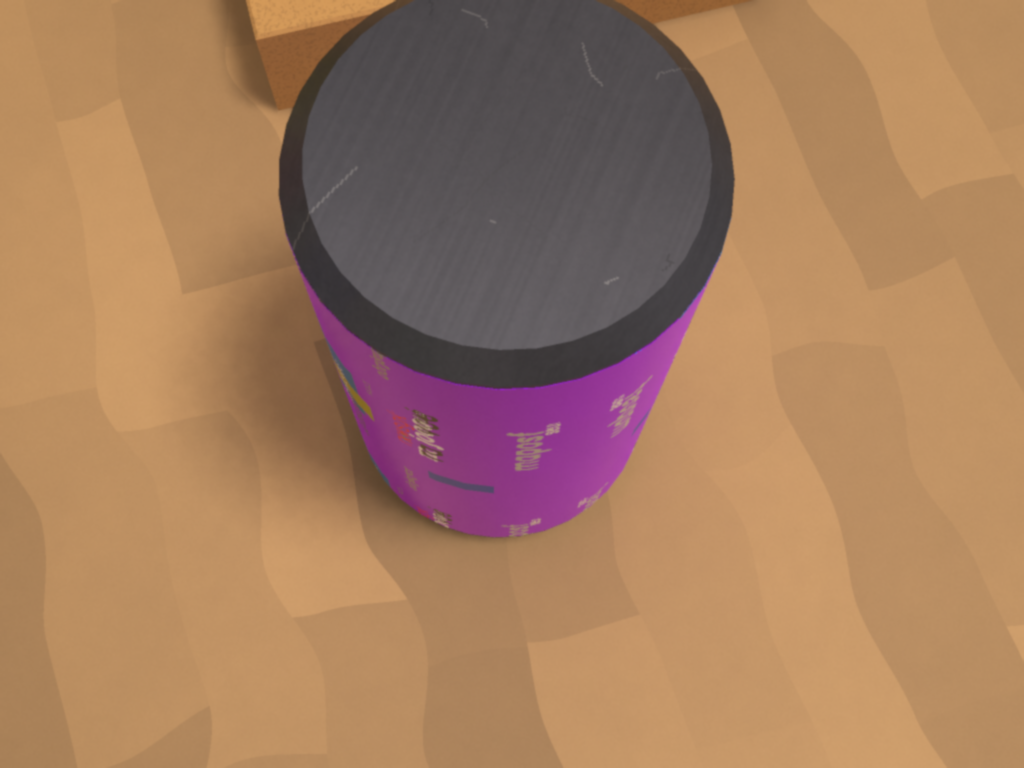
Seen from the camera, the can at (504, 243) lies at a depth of 17.0 cm.
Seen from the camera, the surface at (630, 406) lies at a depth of 20.3 cm.
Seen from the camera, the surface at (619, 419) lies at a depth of 20.6 cm.
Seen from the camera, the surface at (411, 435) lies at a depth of 20.7 cm.
